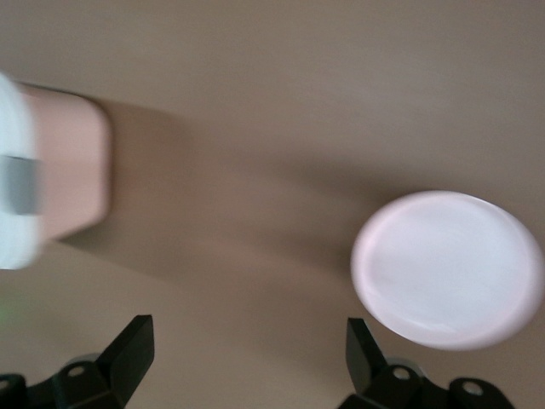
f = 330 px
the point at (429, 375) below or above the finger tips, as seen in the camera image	below
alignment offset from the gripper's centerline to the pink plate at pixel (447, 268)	21.5cm to the right / 3.9cm down
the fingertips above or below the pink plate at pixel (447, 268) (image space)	below
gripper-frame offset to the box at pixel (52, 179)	25.6cm to the left / 6.4cm up / 24.4cm forward
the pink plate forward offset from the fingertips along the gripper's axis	21.3cm
